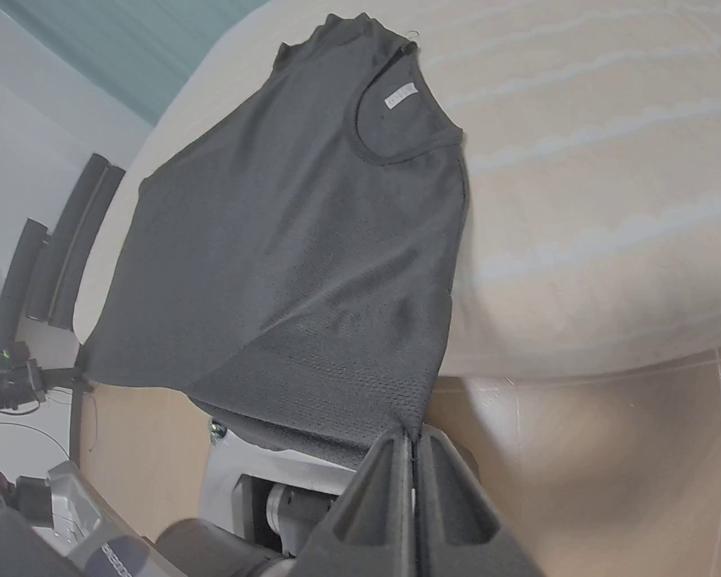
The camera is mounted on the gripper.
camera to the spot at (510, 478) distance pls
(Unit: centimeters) About 42.2 centimeters.
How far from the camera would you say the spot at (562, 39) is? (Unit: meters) About 0.176 meters.
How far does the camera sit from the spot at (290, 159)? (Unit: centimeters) About 28.2 centimeters.
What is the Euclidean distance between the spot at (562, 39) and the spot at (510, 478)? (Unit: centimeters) About 62.7 centimeters.
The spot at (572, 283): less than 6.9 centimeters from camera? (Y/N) N.
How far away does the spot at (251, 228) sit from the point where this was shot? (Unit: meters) About 0.282 meters.
